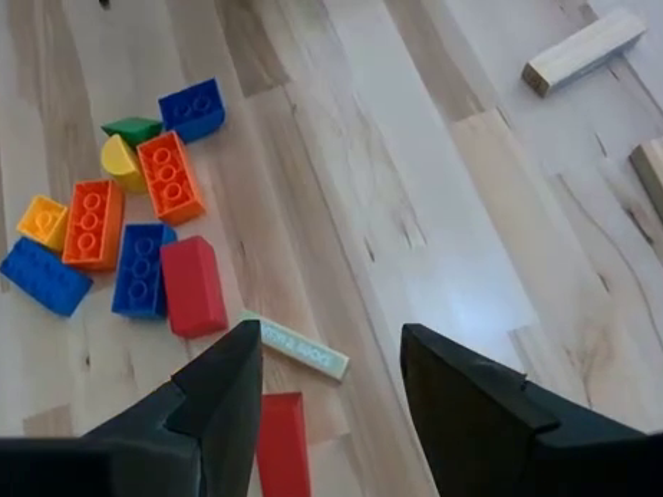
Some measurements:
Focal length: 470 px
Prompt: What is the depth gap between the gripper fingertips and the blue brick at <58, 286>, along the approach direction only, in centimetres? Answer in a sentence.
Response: The along-axis distance from the fingertips to the blue brick at <58, 286> works out to 20.7 cm.

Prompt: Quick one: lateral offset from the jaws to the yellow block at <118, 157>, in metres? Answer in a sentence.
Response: To be in line with the yellow block at <118, 157>, the fingertips should slide 0.137 m left.

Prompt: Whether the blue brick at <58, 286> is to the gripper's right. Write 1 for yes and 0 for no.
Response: 0

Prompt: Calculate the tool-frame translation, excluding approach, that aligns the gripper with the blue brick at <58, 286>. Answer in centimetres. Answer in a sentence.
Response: The in-plane displacement from the gripper axis to the blue brick at <58, 286> amounts to 17.5 cm left and 7.7 cm down.

